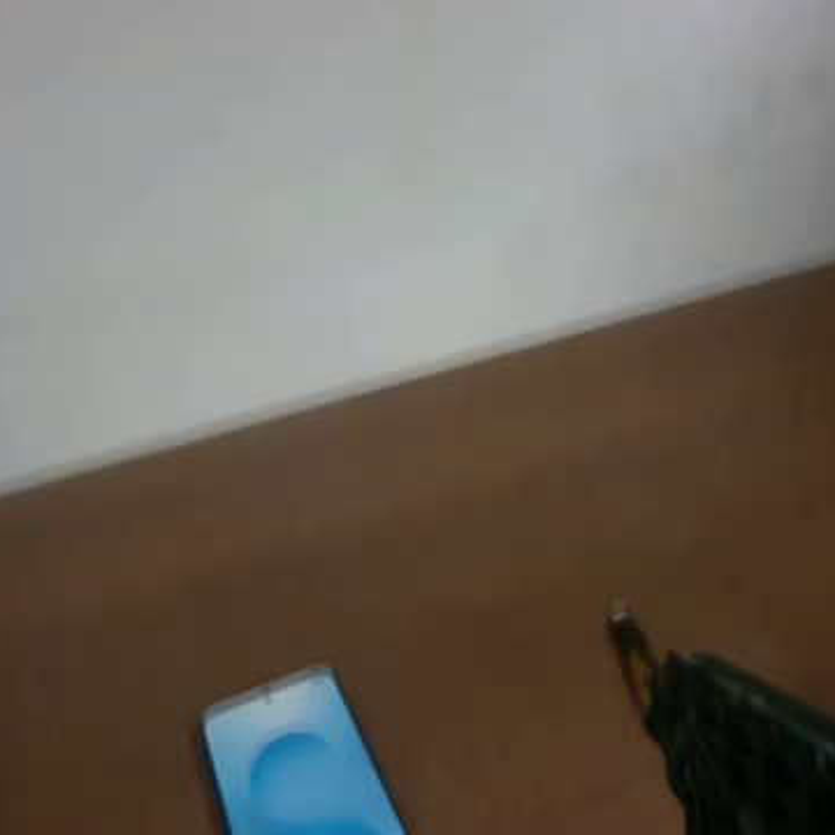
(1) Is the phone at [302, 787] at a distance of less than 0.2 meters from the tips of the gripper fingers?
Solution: Nope
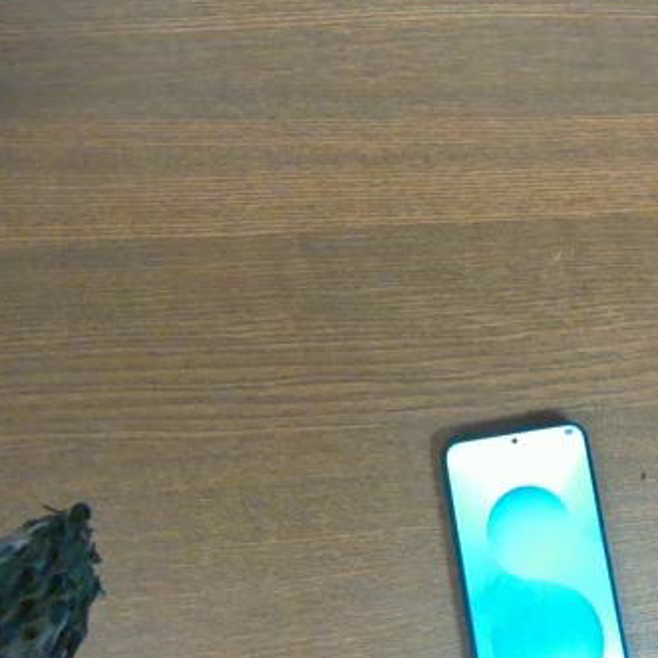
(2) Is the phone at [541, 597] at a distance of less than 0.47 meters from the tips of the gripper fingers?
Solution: Yep
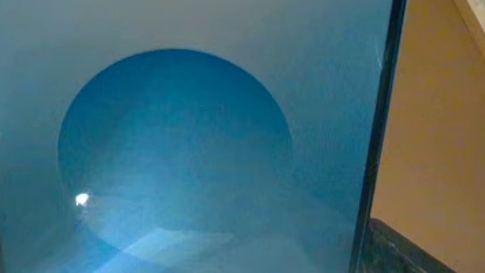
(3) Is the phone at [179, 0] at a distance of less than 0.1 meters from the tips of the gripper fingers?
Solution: Yep
